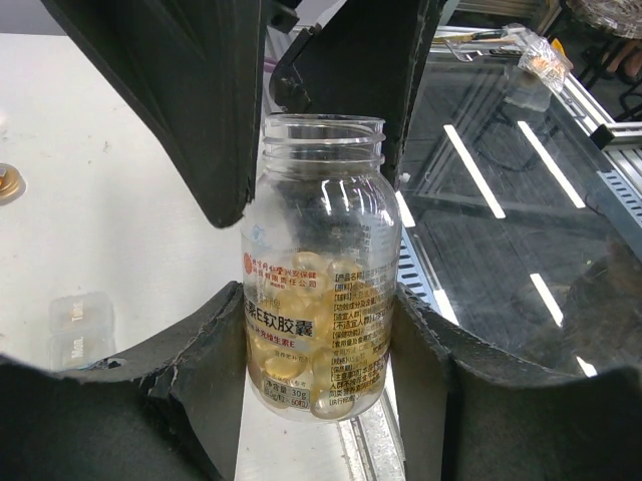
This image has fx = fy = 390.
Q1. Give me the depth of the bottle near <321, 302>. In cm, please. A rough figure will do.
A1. 11 cm

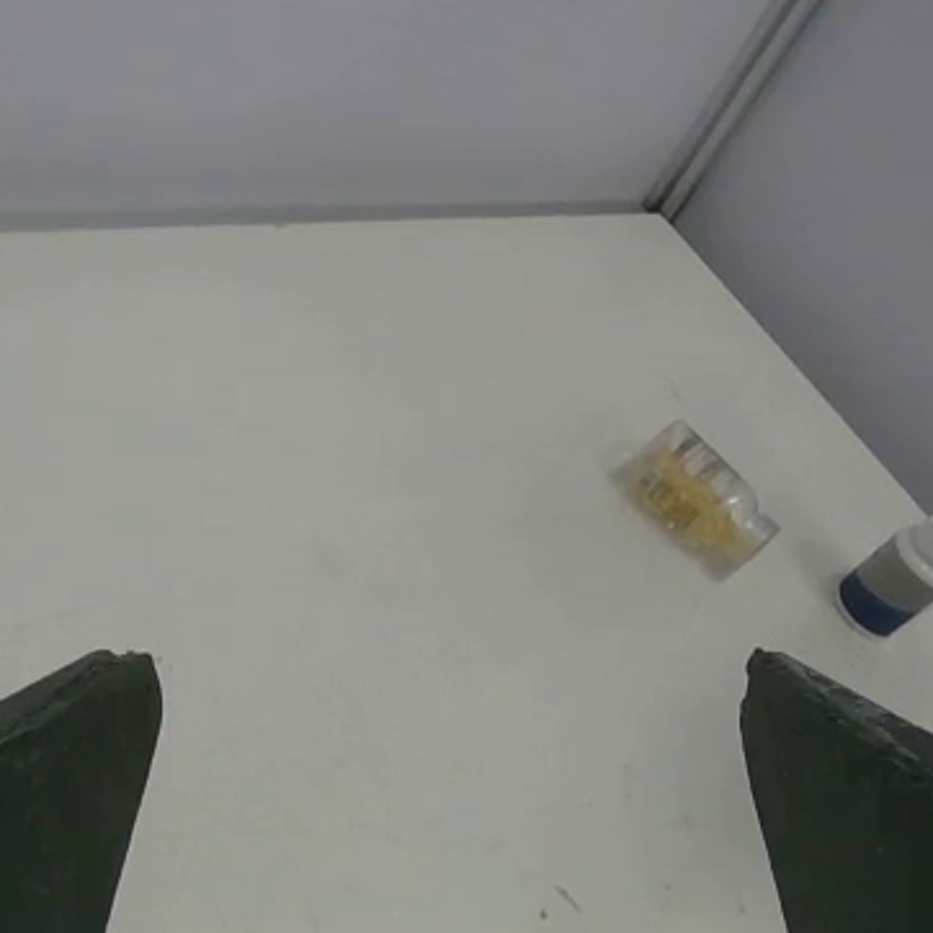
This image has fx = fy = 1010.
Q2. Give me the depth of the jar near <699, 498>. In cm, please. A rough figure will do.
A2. 63 cm

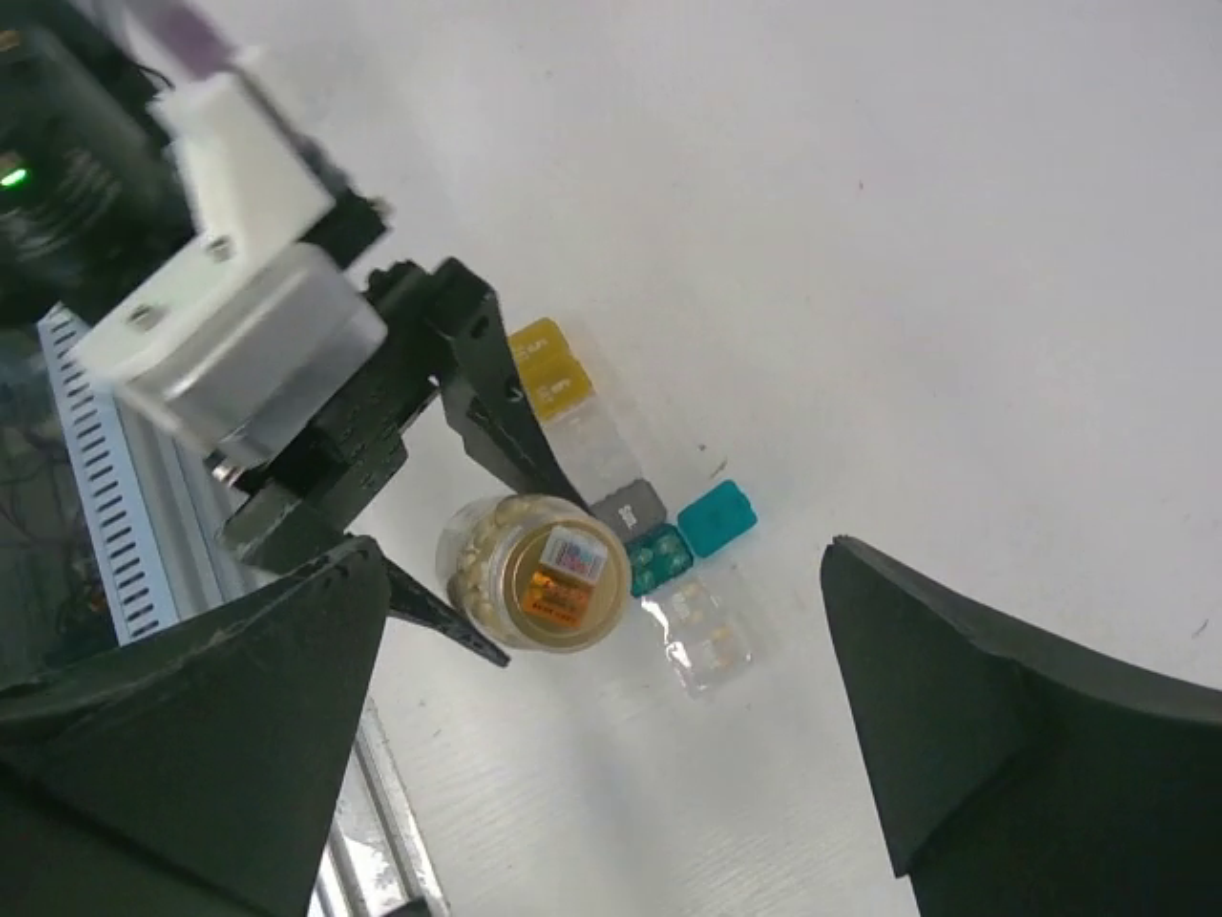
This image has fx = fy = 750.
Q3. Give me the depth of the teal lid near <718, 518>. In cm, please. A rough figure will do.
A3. 39 cm

